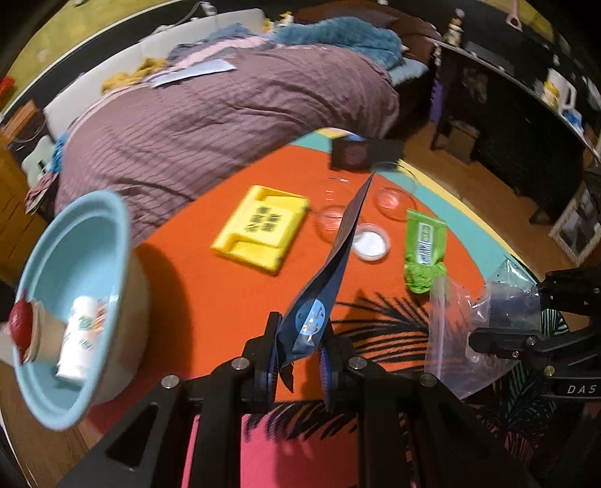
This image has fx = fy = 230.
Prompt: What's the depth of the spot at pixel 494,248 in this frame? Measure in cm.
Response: Depth: 22.2 cm.

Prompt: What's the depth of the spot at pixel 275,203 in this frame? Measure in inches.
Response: It's 10.2 in away.

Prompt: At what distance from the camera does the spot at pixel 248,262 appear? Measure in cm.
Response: 22.6 cm.

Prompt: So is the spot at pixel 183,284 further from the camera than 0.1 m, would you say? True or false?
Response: true

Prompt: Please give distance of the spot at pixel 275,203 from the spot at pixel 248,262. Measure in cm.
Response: I'd say 8.0 cm.

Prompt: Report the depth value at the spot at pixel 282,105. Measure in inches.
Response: I'd say 19.3 in.

